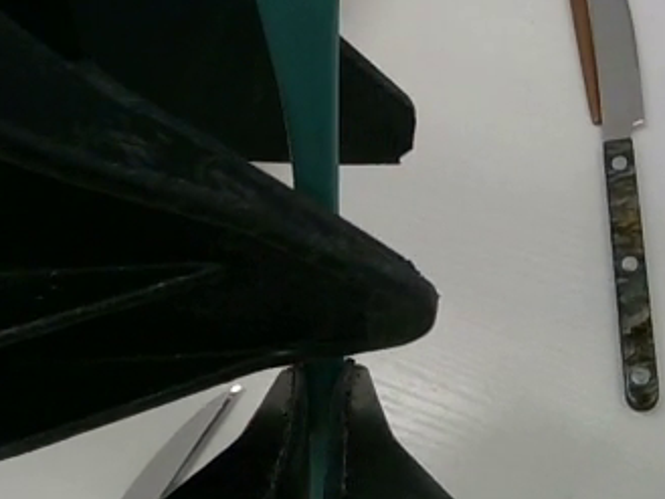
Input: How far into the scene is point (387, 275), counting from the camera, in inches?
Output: 4.6
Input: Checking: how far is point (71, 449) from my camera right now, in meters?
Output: 0.378
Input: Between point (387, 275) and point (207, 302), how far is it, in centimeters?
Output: 2.6
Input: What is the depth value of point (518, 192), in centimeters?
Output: 35.1
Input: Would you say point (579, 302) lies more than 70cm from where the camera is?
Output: No.
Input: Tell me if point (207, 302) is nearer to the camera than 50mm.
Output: No.
